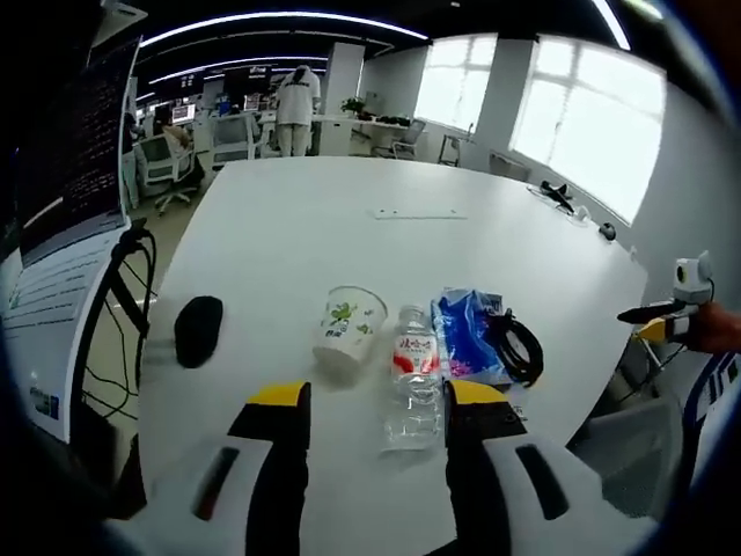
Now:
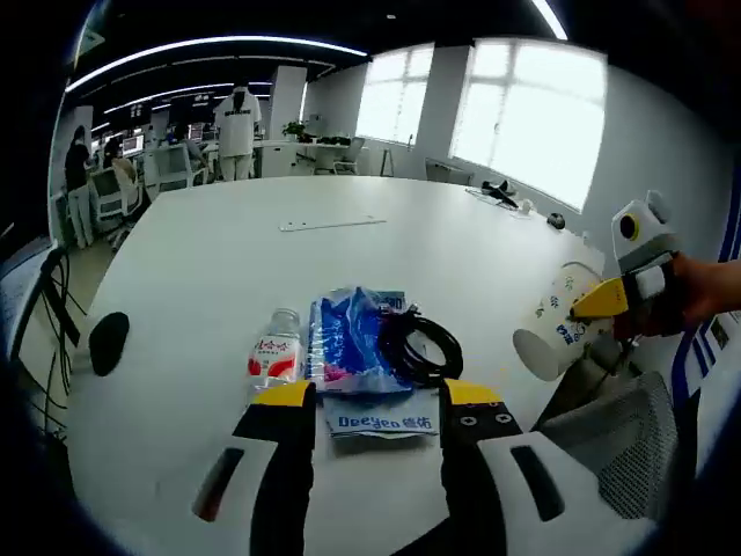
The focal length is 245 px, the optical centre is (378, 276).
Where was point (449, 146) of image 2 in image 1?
[510, 139]
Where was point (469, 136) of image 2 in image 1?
[530, 131]
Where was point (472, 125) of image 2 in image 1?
[533, 121]
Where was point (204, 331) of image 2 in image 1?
[319, 320]
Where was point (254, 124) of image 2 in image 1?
[313, 98]
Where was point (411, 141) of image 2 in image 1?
[471, 129]
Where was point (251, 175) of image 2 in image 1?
[309, 149]
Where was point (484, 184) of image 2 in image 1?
[543, 184]
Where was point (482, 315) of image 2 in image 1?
[553, 323]
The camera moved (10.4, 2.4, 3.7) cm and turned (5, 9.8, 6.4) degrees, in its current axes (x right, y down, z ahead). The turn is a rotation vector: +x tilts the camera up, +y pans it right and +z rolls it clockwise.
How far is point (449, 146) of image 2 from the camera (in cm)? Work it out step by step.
Match in image 1: (510, 139)
Lens distortion: too large to triangulate
Depth by eye ~ 271.6 cm
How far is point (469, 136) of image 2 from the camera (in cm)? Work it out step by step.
Match in image 1: (530, 131)
Lens distortion: too large to triangulate
Depth by eye ~ 248.3 cm
